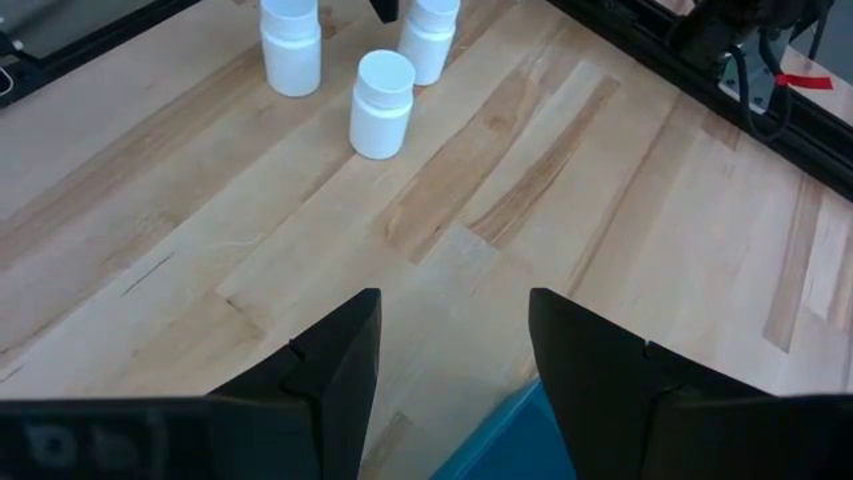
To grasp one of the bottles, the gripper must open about 1.5 in.
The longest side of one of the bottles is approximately 3.0 in.
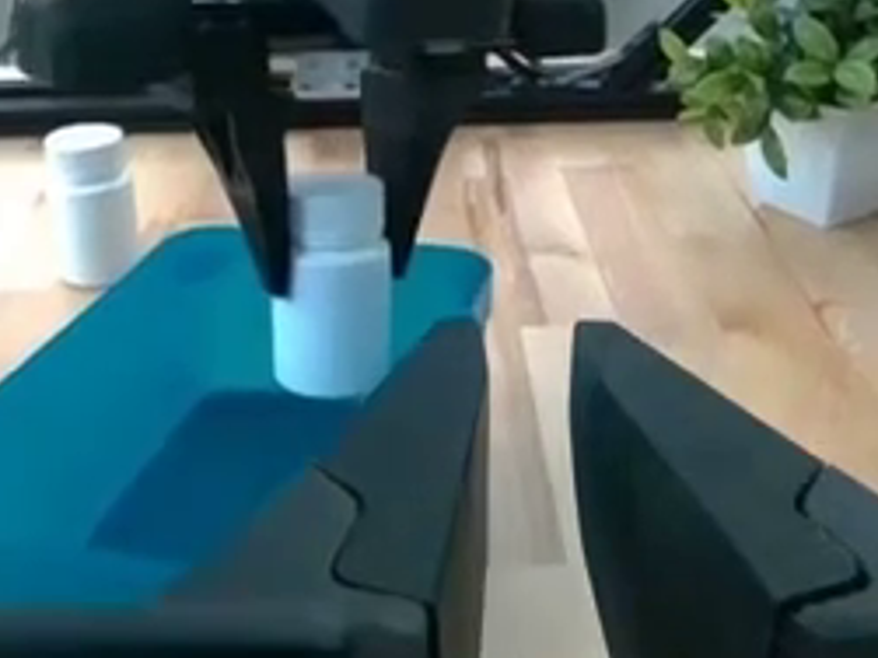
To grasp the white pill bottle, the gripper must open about 1.3 in.
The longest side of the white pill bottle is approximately 2.9 in.
